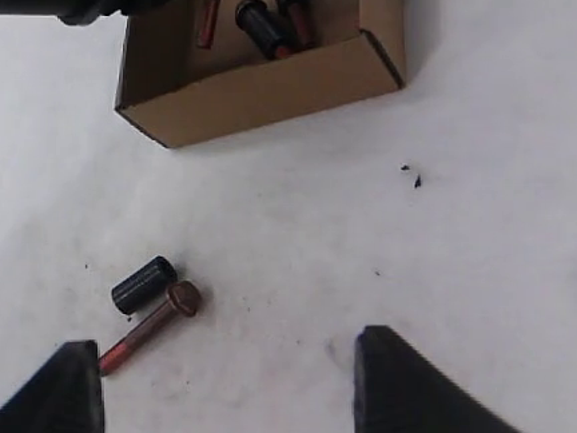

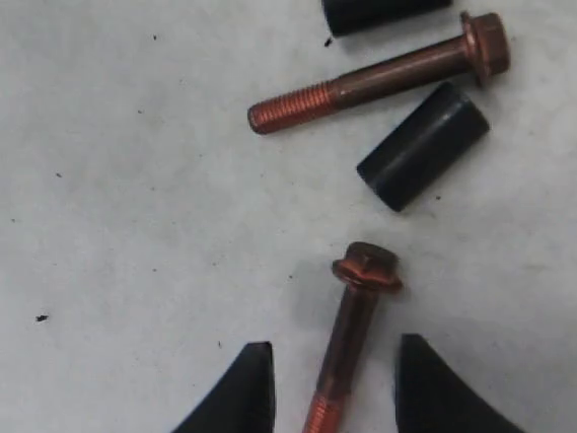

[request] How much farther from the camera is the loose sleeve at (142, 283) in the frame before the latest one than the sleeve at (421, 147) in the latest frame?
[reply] 21.4 cm
